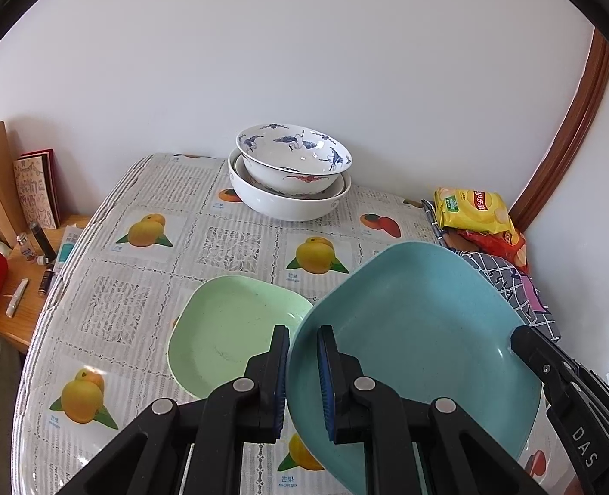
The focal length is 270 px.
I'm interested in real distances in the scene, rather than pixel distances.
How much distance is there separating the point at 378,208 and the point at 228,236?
11.81 inches

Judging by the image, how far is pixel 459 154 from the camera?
0.512 meters

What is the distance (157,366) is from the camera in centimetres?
21.9

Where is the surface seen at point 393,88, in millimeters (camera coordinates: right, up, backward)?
(169, 305, -420)

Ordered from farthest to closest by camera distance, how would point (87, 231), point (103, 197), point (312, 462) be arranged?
point (103, 197) > point (87, 231) > point (312, 462)

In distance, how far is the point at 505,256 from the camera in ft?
1.532

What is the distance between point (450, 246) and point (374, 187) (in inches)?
8.25

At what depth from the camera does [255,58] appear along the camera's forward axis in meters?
0.375

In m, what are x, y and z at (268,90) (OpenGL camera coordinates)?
(-0.064, 0.287, -0.418)

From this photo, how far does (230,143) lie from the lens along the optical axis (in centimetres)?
48.3

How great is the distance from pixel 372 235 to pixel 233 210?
9.12 inches

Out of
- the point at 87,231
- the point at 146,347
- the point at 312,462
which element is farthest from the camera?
the point at 87,231

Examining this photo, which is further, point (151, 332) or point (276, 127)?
point (276, 127)

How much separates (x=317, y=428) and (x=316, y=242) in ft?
0.977

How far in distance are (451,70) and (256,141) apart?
412 millimetres

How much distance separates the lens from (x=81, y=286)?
0.243m

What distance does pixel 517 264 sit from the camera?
45.2 cm

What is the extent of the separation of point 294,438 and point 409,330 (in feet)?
0.542

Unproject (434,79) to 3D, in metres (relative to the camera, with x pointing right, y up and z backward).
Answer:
(0.253, 0.335, -0.399)

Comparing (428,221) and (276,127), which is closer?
(276,127)

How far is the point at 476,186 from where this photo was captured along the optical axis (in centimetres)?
56.9

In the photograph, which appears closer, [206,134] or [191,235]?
[191,235]

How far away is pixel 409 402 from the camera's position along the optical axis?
6.9 cm
